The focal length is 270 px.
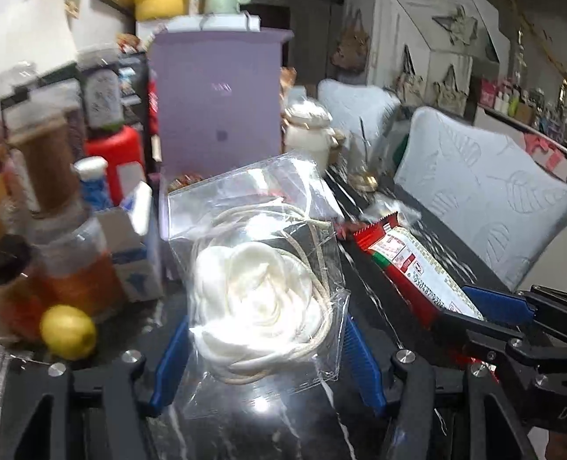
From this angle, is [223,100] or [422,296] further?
[223,100]

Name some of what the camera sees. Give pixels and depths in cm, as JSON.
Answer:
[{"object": "yellow lemon", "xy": [67, 331], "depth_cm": 16.7}, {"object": "black marble-veined table", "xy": [267, 454], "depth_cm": 15.4}, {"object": "packet", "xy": [412, 274], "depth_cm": 13.7}]

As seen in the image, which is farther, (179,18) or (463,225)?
(179,18)

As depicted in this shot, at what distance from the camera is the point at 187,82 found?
1.251ft

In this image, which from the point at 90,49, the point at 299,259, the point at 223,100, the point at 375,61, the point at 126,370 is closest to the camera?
the point at 126,370

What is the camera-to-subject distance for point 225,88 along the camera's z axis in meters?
0.410

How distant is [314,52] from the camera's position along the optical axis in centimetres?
292.9

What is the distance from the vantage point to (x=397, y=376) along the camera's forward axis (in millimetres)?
71

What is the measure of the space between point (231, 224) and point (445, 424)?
26.1 cm

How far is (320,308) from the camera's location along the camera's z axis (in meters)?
0.104

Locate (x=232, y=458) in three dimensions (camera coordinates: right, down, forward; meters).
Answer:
(-0.035, 0.175, 0.148)

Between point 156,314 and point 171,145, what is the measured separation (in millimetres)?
294

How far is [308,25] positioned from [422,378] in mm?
3943

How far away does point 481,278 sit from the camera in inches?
13.65

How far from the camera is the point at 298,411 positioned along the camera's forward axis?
7.44 inches

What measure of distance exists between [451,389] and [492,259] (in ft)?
1.614

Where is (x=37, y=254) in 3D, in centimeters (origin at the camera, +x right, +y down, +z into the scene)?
(-22.1, 2.2, 16.6)

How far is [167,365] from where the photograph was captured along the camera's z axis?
70mm
